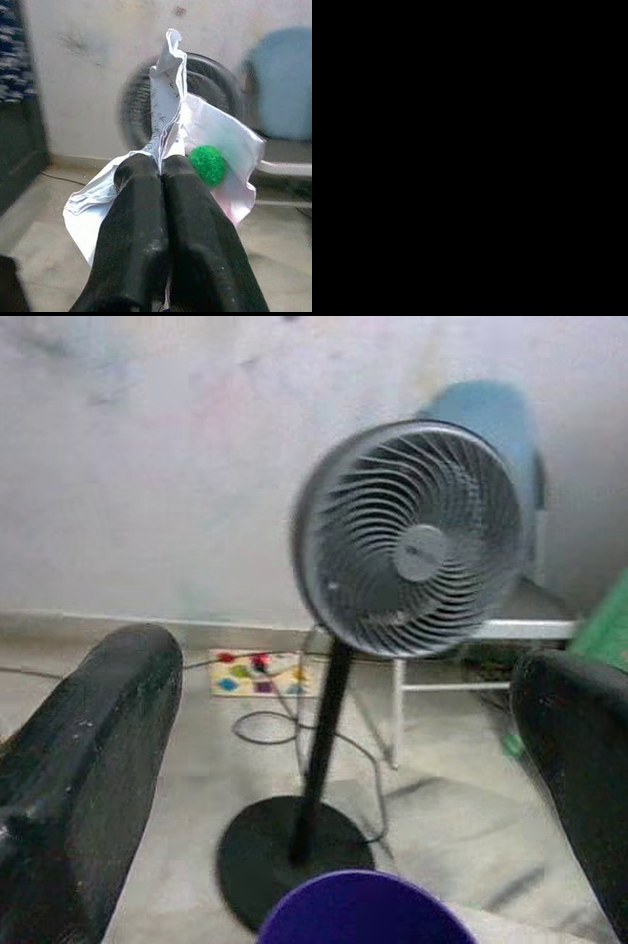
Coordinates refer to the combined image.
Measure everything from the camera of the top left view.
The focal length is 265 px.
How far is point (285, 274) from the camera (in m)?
0.953
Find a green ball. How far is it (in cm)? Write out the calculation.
Location: (208, 164)
Opposite edges: (198, 146), (221, 182)
Size in the image = √((221 − 198)² + (182 − 146)²) = 43 px
Actual size ≈ 1.9 cm
Depth = focal length × actual size ÷ size in the image = 265 × 1.9 ÷ 43 = 11.7 cm
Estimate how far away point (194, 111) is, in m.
0.124
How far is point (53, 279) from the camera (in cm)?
94.7
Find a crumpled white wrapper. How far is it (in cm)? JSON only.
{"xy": [189, 130], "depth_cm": 12.4}
